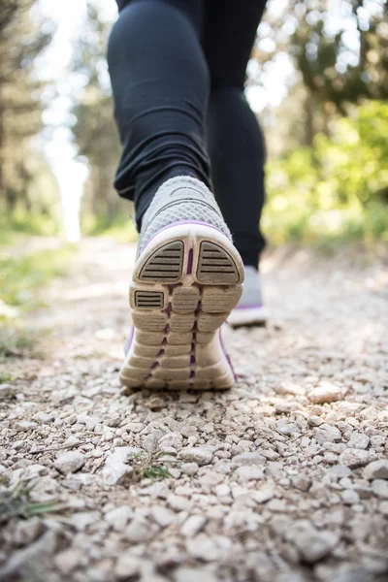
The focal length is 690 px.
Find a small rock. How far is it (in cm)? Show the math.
Location: (310, 540)
Opposite edges: (287, 529), (331, 551)
Apparent span = √((331 − 287)² + (551 − 529)²) = 49 px
Actual span ≈ 3.2 cm
Distance from the camera = focal length × actual span ÷ apparent span = 690 × 3.2 ÷ 49 = 45.1 cm
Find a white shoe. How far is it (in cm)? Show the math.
Location: (181, 293)
Opposite edges: (176, 388), (191, 178)
Apparent span = √((191 − 176)² + (388 − 178)²) = 211 px
Actual span ≈ 17.6 cm
Distance from the camera = focal length × actual span ÷ apparent span = 690 × 17.6 ÷ 211 = 57.6 cm
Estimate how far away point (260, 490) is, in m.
0.504
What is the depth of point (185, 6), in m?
0.686
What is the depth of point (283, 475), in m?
0.523
